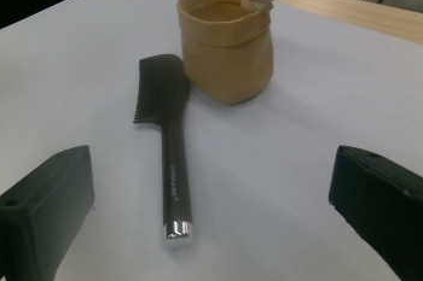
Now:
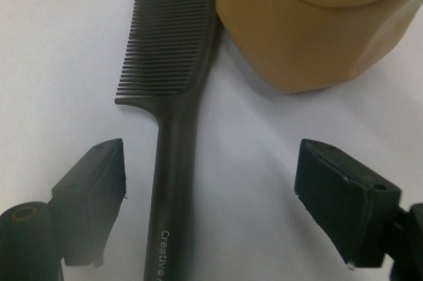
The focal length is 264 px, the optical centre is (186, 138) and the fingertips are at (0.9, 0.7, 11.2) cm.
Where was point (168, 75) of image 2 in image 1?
[163, 103]
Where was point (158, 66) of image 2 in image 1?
[157, 100]
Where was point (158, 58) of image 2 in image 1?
[156, 97]
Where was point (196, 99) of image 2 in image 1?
[180, 112]
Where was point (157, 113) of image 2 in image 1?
[159, 122]
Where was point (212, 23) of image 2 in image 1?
[183, 79]
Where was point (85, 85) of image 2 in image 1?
[113, 119]
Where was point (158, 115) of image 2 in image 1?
[159, 123]
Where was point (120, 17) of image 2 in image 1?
[130, 87]
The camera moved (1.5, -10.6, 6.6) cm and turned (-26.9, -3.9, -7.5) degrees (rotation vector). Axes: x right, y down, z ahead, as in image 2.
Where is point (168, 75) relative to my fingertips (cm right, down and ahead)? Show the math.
Match in image 1: (163, 103)
Lens distortion: small
With the camera's turn undone = (163, 103) rotated by (26.9, 3.9, 7.5) degrees = (194, -45)
Disparity in y = -45 - 75 = -120 px
Pixels from centre = -45 - 138 = -183 px
Depth = (focal length * move down - pixels from centre * move ahead) / disparity = (264 * (-10.6) - (-183) * 6.6) / (-120) = (-2798.4 - (-1207.8)) / (-120) = -1590.6 / (-120) = 13.3 cm
Right of the camera = (x - centre x) * depth / focal length = (168 - 186) * 13.3 / 264 = -0.9 cm
Down from the camera = (y - centre y) * depth / focal length = (75 - 138) * 13.3 / 264 = -3.2 cm
From the fingertips = (right, down, depth) - fingertips = (-0.9, -3.2, 13.3) - (0.9, 0.7, 11.2) = (-1.8, -3.9, 2.1) cm
Is that point where the fingertips would close? no
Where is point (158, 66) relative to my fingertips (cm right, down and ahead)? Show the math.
Match in image 1: (157, 100)
Lens distortion: small
With the camera's turn undone = (157, 100) rotated by (26.9, 3.9, 7.5) degrees = (187, -50)
Disparity in y = -50 - 66 = -116 px
Pixels from centre = -50 - 138 = -188 px
Depth = (focal length * move down - pixels from centre * move ahead) / disparity = (264 * (-10.6) - (-188) * 6.6) / (-116) = (-2798.4 - (-1240.8)) / (-116) = -1557.6 / (-116) = 13.4 cm
Right of the camera = (x - centre x) * depth / focal length = (158 - 186) * 13.4 / 264 = -1.4 cm
Down from the camera = (y - centre y) * depth / focal length = (66 - 138) * 13.4 / 264 = -3.7 cm
From the fingertips = (right, down, depth) - fingertips = (-1.4, -3.7, 13.4) - (0.9, 0.7, 11.2) = (-2.3, -4.4, 2.2) cm
Is that point where the fingertips would close? no
